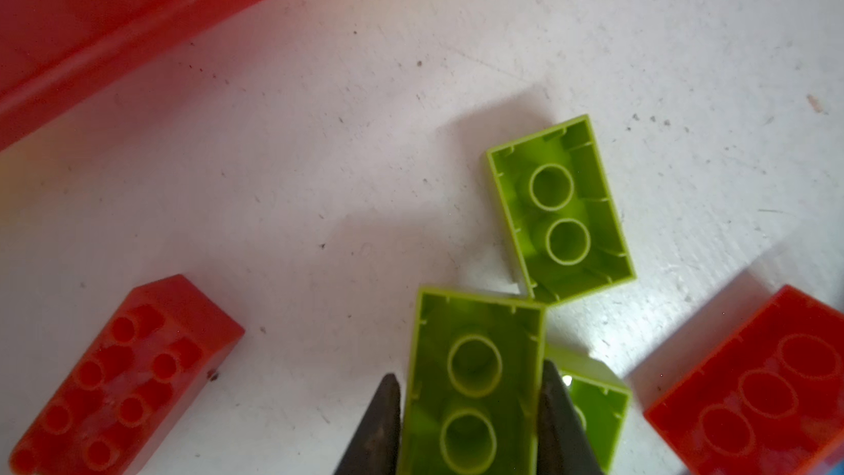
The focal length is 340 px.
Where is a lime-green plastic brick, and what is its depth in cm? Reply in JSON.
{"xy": [442, 455], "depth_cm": 7.3}
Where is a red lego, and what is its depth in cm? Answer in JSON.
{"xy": [146, 366], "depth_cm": 10.9}
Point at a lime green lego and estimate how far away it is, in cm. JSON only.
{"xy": [599, 393], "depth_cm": 10.6}
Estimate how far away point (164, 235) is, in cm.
12.6
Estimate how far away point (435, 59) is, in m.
0.123
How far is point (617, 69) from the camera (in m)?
0.123
